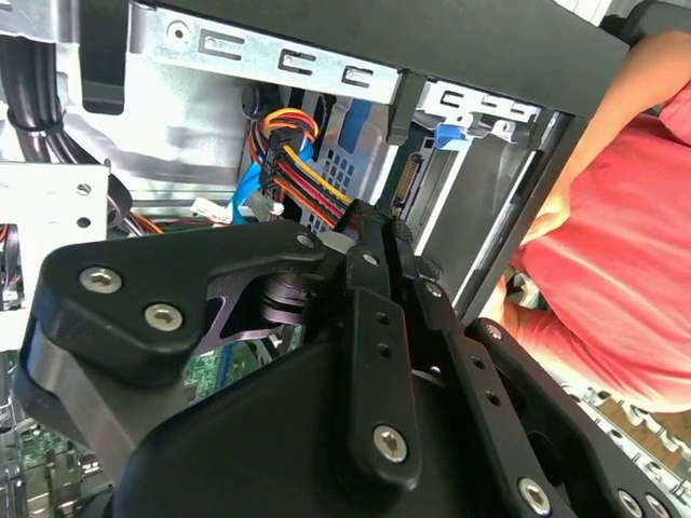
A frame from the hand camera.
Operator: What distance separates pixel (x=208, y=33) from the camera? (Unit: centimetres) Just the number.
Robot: 10.3
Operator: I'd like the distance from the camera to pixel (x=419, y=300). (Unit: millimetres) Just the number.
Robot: 116
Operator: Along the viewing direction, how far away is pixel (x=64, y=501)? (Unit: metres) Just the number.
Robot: 0.342
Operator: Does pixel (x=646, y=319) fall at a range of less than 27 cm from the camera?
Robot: No.
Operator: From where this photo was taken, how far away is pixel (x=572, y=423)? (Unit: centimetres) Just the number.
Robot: 9.1
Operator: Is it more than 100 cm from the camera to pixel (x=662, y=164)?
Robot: No.
